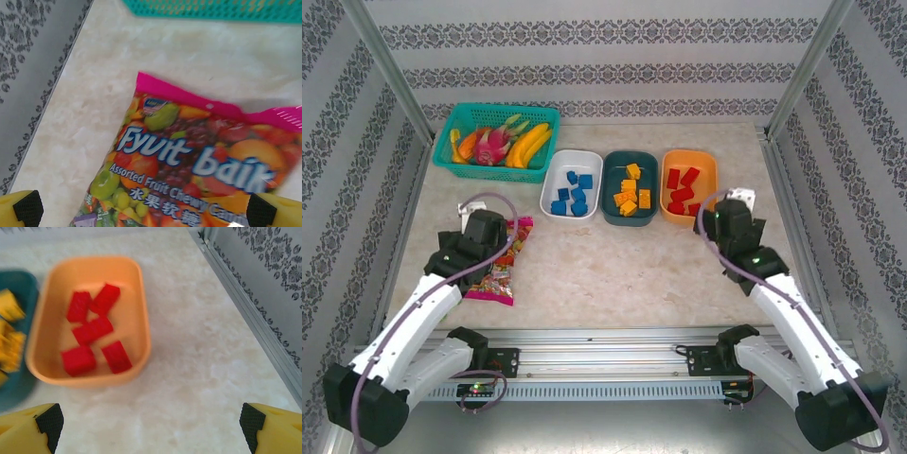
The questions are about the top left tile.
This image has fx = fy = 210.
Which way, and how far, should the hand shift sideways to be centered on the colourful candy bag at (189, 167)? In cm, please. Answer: 4.2 centimeters to the right
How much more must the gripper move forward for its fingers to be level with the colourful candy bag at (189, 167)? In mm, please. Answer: 91 millimeters
